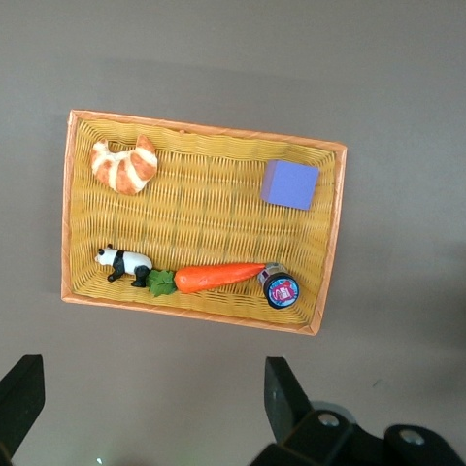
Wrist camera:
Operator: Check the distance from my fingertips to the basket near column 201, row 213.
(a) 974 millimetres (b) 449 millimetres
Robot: b
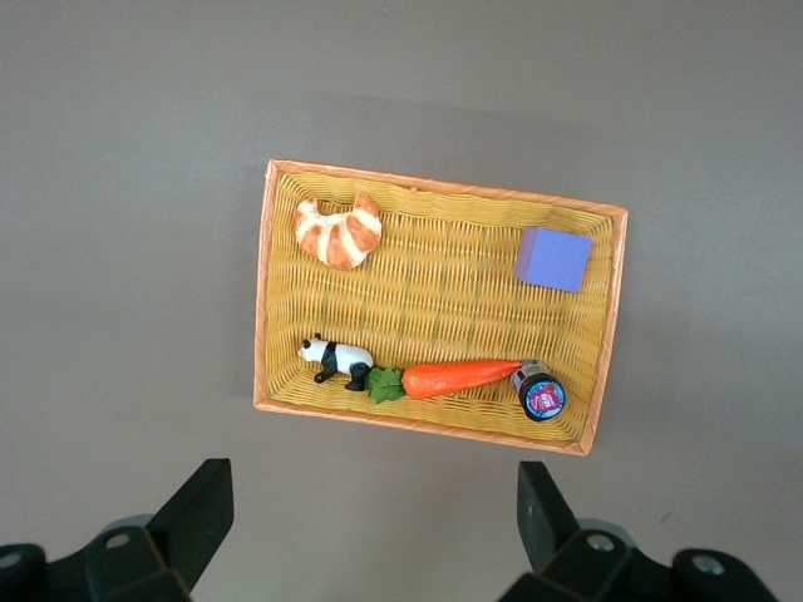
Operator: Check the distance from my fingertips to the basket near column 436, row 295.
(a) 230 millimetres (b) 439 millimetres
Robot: b
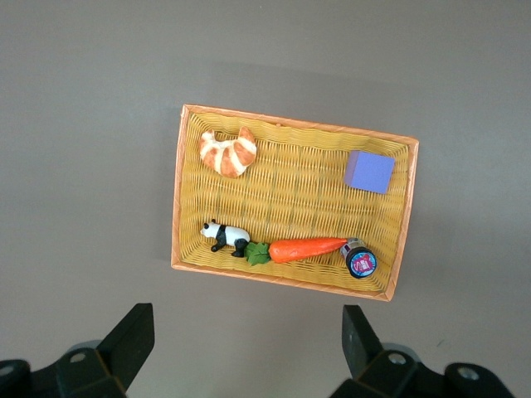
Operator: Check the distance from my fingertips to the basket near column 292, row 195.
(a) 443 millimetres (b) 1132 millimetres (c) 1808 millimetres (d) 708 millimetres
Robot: a
